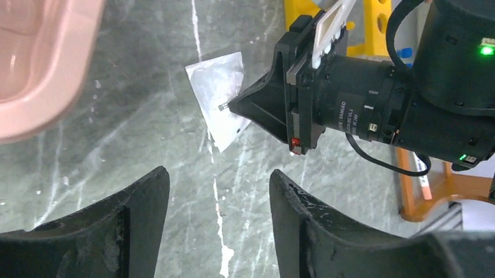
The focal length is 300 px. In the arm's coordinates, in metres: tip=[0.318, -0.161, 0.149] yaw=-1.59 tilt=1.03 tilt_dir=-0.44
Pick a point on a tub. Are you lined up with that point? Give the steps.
Tub: at (9, 74)
Spot straight below the gripper: (134, 157)
Offset right in the picture ≈ -0.092 m
Offset up in the picture ≈ 0.061 m
Picture right, in the arm's axes = (cos(yaw), sin(yaw)) = (cos(-1.59), sin(-1.59)) = (-0.019, -1.000)
Picture up, in the arm's axes = (-sin(yaw), cos(yaw)) = (1.000, -0.019)
Move = offset right × picture right + offset up × picture up = -0.092 × (-0.019, -1.000) + 0.061 × (1.000, -0.019) = (0.063, 0.091) m
Goal = tip + move = (0.318, -0.161) + (0.063, 0.091) = (0.381, -0.070) m
Length of the move = √(0.063² + 0.091²) = 0.111 m
Lined up (within 0.02 m)? 0.111 ≥ 0.02, so no
